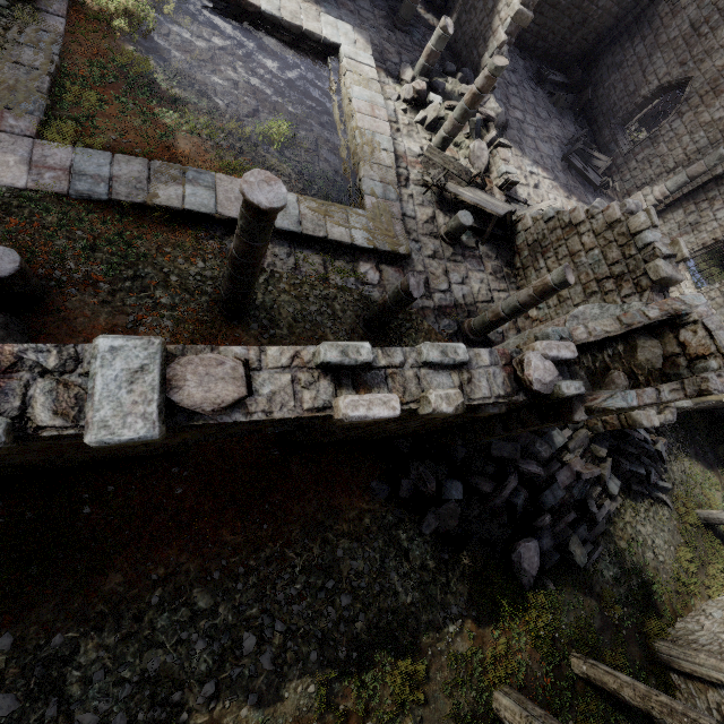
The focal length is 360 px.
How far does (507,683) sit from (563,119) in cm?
2389

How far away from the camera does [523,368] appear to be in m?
4.54

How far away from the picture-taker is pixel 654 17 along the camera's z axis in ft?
57.7

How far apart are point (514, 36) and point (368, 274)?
1198 cm

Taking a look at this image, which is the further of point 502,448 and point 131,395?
point 502,448

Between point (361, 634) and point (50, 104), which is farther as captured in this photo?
point (50, 104)

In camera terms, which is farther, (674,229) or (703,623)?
(674,229)

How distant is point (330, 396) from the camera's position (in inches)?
141

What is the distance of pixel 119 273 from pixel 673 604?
54.6 feet

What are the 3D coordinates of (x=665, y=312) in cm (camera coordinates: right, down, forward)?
(396, -64, 472)

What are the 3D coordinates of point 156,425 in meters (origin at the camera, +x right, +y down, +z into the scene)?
(-1.53, 0.48, 2.71)

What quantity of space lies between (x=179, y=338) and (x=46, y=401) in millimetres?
4778

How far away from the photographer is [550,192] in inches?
623

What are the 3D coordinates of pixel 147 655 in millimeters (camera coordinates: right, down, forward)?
(-3104, 4251, 5242)

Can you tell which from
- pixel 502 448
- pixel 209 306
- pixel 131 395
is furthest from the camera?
pixel 502 448

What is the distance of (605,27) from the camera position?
18.8 meters

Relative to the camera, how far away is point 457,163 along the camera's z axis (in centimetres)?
1248

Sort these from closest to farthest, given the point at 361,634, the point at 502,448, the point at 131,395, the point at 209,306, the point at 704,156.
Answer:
the point at 131,395 < the point at 361,634 < the point at 209,306 < the point at 502,448 < the point at 704,156

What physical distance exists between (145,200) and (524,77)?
2023 cm

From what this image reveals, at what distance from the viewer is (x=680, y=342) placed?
473cm

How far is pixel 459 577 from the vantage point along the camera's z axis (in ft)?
25.8

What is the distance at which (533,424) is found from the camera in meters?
5.50

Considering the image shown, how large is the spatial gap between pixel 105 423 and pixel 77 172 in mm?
7634
